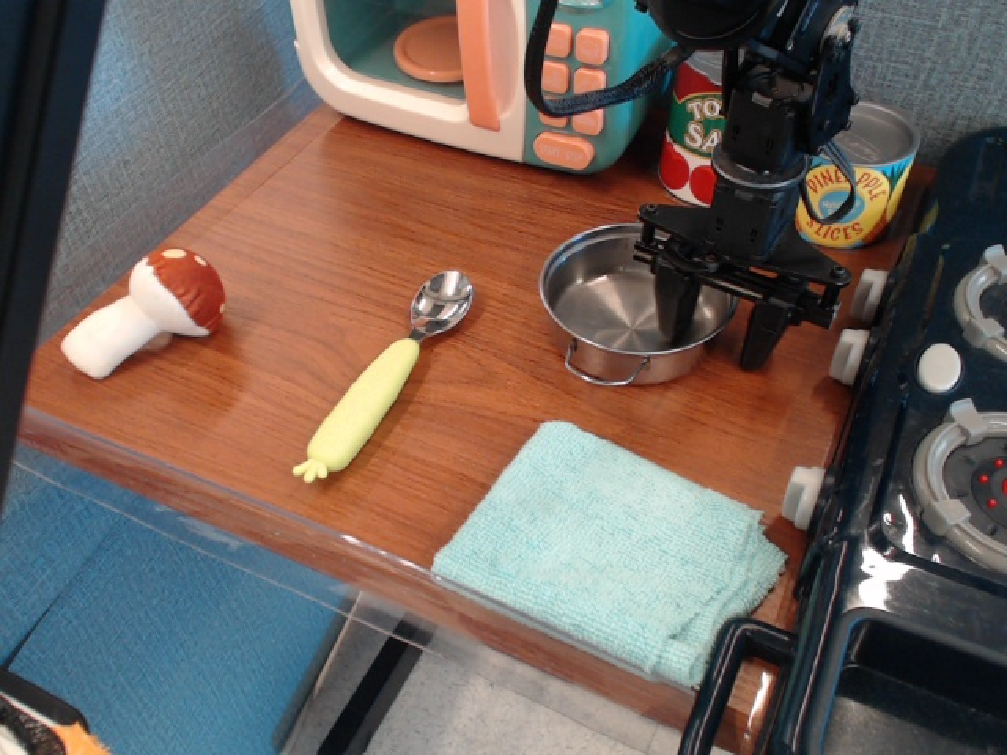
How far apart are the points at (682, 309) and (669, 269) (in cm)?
3.2
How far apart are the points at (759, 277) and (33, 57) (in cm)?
36.9
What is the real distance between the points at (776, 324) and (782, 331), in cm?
0.5
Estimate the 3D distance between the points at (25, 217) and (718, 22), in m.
0.23
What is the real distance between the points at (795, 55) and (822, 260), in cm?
11.6
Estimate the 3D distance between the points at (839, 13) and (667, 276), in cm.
14.6
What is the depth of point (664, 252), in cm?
46.3
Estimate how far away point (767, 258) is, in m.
0.44
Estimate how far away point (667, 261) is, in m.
0.46
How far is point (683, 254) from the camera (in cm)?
46.3
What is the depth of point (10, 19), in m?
0.14
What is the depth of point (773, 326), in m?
0.45
